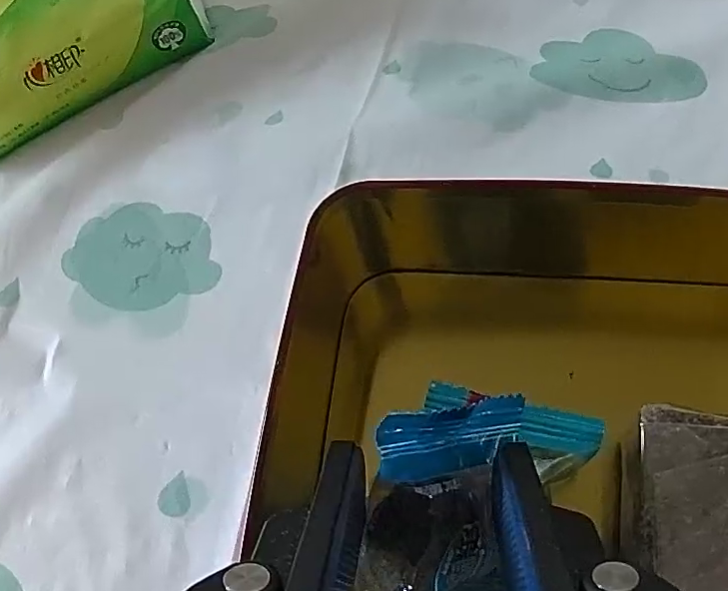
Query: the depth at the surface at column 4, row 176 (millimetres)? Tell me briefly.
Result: Approximately 255 millimeters.
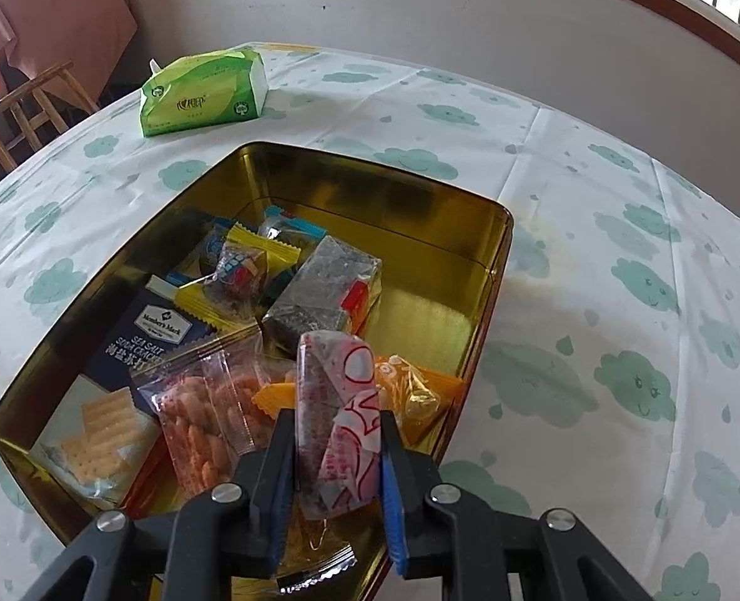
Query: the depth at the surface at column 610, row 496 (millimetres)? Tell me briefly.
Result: Approximately 147 millimeters.
